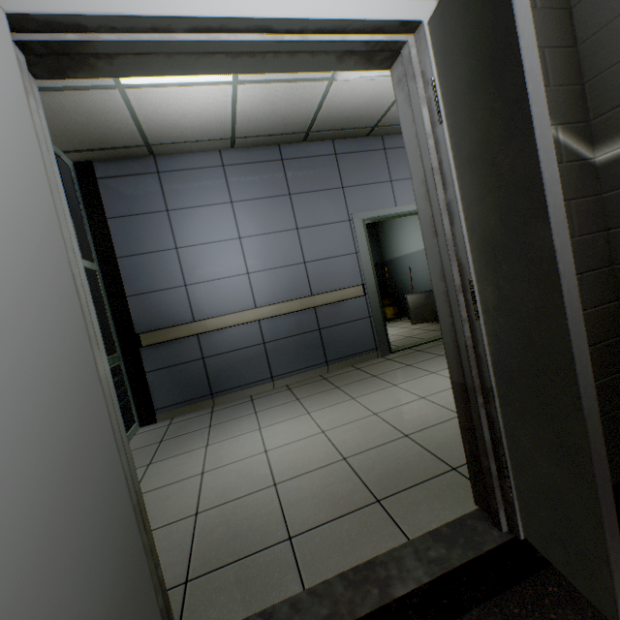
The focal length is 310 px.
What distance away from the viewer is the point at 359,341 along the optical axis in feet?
15.2

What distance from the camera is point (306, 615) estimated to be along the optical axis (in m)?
1.17

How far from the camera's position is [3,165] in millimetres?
713

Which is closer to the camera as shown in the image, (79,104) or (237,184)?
(79,104)

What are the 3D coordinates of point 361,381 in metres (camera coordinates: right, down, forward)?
(0.63, 0.87, 3.78)

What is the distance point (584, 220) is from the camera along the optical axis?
1.41 m

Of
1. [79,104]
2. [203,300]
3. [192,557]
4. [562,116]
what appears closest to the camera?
[562,116]

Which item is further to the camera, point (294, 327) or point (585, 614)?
point (294, 327)

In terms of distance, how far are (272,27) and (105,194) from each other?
3640 mm

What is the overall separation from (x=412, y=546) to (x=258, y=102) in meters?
3.93

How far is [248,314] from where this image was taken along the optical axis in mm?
4160

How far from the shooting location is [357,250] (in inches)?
183

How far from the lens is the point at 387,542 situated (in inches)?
55.5

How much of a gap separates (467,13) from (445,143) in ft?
1.21

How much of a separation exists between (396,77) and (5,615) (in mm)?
1985

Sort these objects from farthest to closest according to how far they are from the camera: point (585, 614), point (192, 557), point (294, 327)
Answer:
point (294, 327) → point (192, 557) → point (585, 614)

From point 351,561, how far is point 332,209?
4.09 meters

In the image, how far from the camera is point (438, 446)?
2.08 meters

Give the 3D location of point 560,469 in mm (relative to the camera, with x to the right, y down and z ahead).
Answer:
(815, 519, 1009)

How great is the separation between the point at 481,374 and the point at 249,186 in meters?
3.85

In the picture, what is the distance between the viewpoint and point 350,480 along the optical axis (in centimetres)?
191

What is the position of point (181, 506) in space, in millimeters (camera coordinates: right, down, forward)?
(-842, 1287, 2033)

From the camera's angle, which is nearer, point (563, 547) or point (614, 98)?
point (563, 547)
